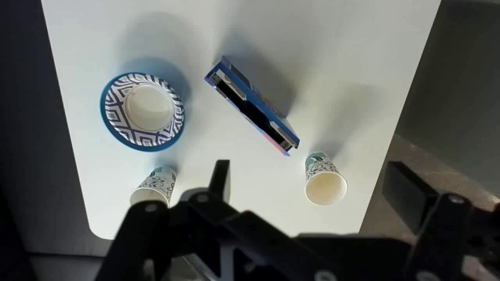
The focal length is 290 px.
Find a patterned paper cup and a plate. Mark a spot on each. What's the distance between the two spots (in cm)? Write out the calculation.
Patterned paper cup: at (322, 171), depth: about 60.8 cm
Plate: at (150, 107), depth: about 61.0 cm
Difference in the image plane: about 39.2 cm
Depth difference = 61.0 - 60.8 = 0.2 cm
Straight-line distance = sqrt(difference in the image plane^2 + depth difference^2) = sqrt(39.2^2 + 0.2^2) = 39.2 cm
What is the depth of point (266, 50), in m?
0.585
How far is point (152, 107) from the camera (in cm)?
61.1
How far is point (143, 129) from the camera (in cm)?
61.3
